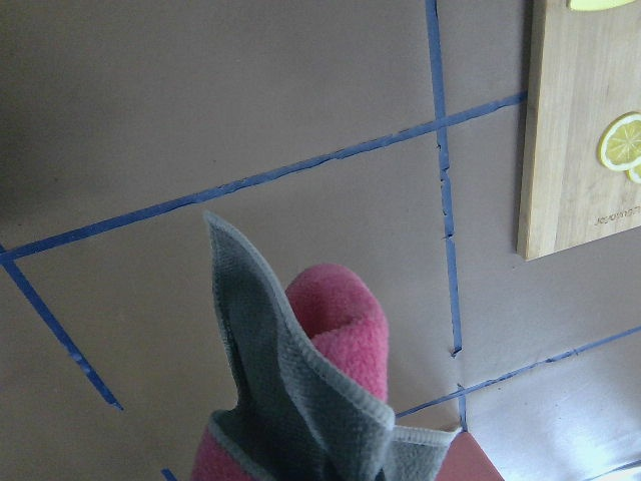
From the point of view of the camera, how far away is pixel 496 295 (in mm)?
556

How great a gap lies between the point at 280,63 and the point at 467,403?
0.53 meters

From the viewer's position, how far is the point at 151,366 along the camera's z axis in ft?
1.60

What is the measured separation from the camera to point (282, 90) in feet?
1.23

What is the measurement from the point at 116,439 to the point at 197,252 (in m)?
0.27

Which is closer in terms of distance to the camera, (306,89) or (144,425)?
(306,89)

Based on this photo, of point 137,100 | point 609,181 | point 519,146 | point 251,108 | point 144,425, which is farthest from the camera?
point 144,425

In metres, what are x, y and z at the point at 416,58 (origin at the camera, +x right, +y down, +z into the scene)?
(0.079, -0.153, 0.386)

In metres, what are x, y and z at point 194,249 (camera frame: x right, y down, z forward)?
(-0.116, 0.005, 0.429)

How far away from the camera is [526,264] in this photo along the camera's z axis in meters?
0.54

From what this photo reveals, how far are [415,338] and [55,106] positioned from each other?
0.43 m

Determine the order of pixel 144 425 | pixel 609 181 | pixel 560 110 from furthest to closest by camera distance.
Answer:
pixel 144 425 > pixel 609 181 > pixel 560 110

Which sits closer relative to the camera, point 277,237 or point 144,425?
point 277,237

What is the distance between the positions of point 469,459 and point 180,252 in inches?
19.69

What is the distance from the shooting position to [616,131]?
1.475 ft

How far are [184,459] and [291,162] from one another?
40.3 cm

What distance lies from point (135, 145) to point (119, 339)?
0.20 meters

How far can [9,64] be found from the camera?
1.053 feet

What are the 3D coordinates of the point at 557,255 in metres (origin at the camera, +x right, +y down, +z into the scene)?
(0.276, 0.014, 0.545)

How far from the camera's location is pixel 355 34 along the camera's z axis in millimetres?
365

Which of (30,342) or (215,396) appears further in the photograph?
(215,396)

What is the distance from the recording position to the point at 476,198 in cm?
47.5

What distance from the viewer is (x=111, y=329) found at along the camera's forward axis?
17.74 inches
